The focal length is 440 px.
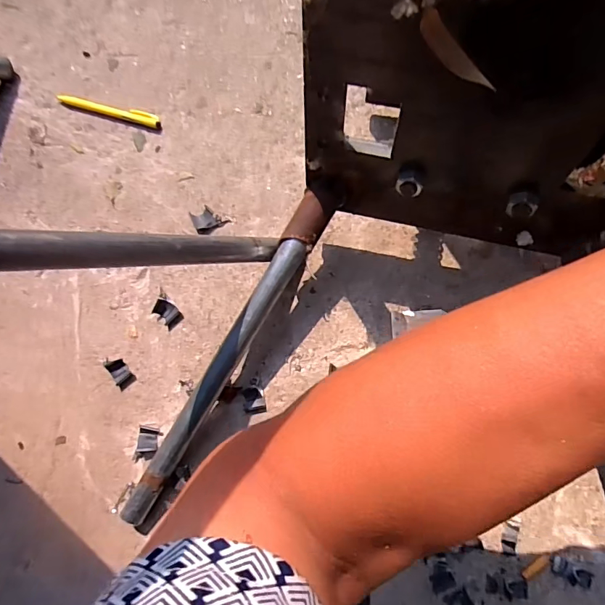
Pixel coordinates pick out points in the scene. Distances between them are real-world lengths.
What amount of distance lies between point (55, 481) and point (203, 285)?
26.2 centimetres

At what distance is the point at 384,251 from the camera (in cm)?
47.0

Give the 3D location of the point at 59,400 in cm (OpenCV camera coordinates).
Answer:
(-26.6, 10.8, 48.6)

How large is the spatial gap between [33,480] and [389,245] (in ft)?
1.492

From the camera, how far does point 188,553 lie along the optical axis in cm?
15.4

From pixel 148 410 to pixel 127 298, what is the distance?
0.125 meters

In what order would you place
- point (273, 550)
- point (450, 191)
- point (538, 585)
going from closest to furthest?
point (273, 550) < point (450, 191) < point (538, 585)

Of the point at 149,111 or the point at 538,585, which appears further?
the point at 149,111

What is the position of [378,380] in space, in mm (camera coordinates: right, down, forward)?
(31, 32, 181)

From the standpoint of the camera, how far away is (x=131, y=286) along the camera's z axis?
1.620 ft

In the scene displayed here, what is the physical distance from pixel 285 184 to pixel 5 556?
0.498 meters

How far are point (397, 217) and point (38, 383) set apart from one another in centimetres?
42.1

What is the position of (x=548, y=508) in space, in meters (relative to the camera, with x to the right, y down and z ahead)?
(0.236, 0.199, 0.427)

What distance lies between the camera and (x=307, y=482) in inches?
6.64

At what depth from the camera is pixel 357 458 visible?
0.169 meters

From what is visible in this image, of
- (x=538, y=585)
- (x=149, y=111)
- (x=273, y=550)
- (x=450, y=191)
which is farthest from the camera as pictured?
(x=149, y=111)

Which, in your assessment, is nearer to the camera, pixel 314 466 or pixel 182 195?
pixel 314 466

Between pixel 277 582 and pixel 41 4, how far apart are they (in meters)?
0.671

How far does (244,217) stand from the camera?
491 millimetres

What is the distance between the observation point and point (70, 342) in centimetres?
48.9

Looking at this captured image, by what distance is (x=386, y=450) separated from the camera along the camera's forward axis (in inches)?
6.66

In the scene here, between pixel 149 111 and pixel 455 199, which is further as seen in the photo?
pixel 149 111

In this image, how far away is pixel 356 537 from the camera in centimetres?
17.3
